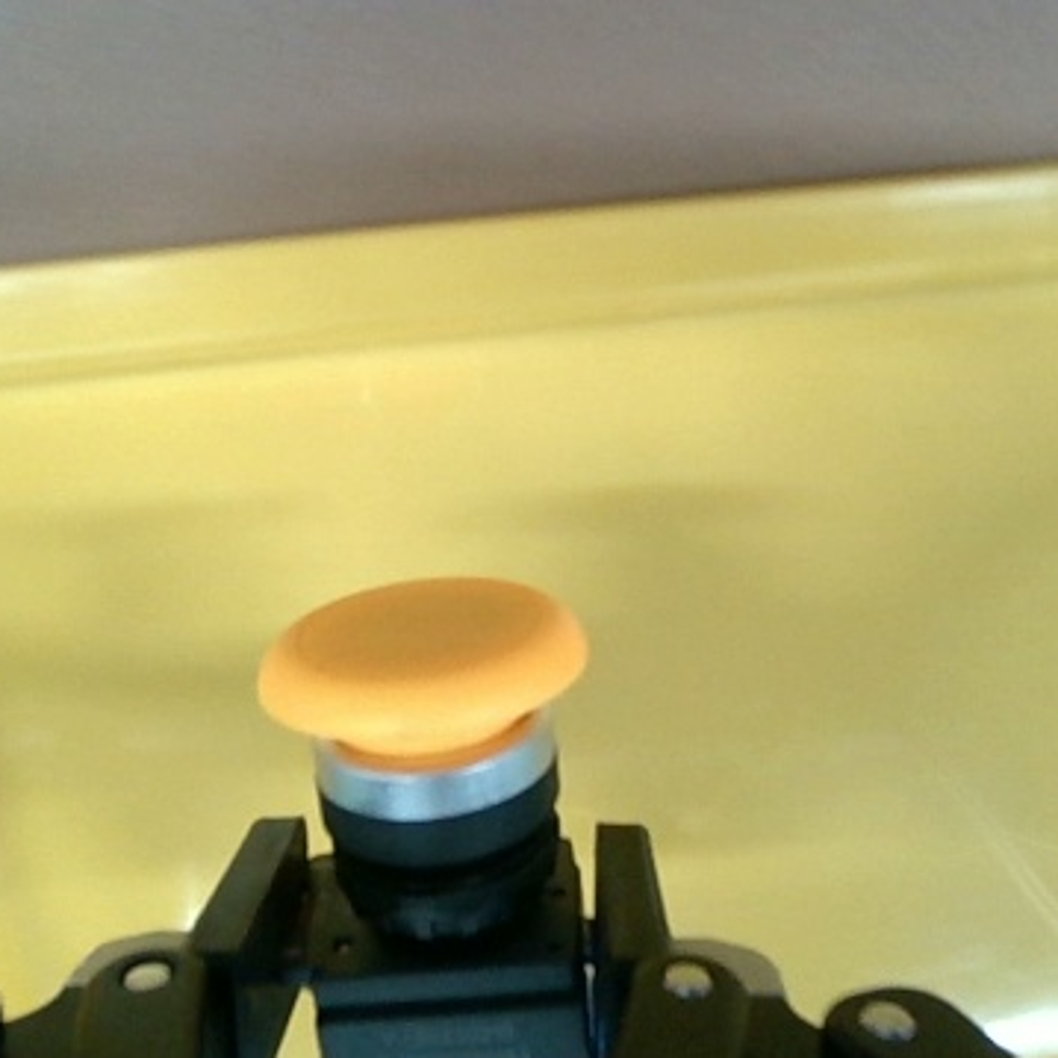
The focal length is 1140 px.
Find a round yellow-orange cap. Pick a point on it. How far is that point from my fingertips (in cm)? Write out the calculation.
Where the fingertips would meet: pixel (456, 891), depth ≈ 16.4 cm
Round yellow-orange cap: pixel (411, 670), depth ≈ 13.2 cm
Ahead = object depth − fingertip depth = 13.2 − 16.4 = -3.2 cm
Right of the fingertips ≈ -0.3 cm
Down from the fingertips ≈ -3.7 cm
Total distance = √(ahead² + right² + down²) = √((-3.2)² + (-0.3)² + (-3.7)²) = 4.9 cm
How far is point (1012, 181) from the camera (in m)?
0.173
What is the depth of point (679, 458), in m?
0.212
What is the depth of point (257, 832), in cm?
15.3
